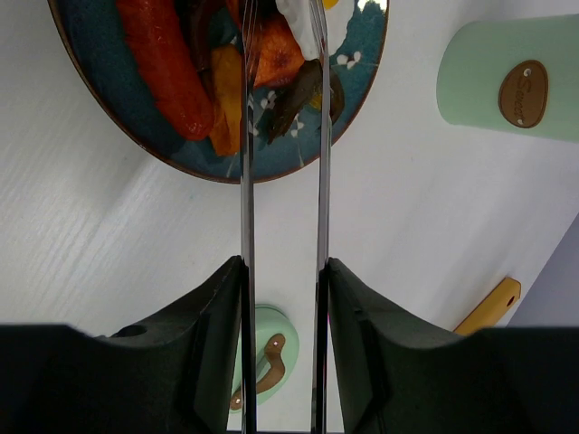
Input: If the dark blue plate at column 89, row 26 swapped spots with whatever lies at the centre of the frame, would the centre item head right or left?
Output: left
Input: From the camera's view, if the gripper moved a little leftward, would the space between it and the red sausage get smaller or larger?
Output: smaller
